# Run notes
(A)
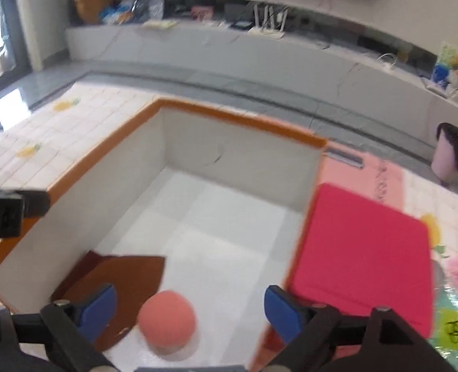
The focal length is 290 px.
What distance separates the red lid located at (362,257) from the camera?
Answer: Around 195 mm.
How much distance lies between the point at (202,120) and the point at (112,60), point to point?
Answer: Estimated: 1978 mm.
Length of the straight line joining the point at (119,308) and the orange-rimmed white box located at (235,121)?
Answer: Around 241 mm.
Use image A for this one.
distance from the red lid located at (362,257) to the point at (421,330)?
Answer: Best guess: 72 mm.
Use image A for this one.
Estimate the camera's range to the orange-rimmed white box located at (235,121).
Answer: 332 mm.
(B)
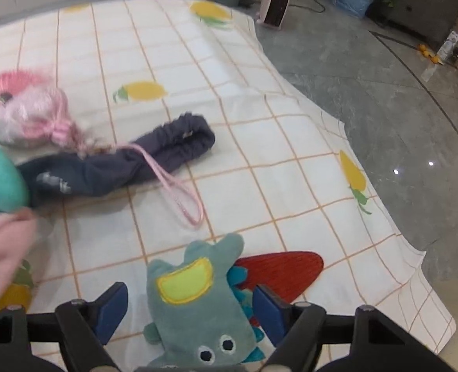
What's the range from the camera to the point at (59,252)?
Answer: Close to 166 mm.
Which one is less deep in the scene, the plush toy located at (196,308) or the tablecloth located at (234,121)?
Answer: The plush toy sits closer.
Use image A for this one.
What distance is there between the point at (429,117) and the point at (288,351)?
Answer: About 1725 mm apart.
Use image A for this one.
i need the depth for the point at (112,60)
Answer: Close to 1924 mm.
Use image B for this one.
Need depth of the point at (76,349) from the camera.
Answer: The depth is 57 mm.
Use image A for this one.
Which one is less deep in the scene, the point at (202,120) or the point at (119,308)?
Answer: The point at (119,308), by the look of it.
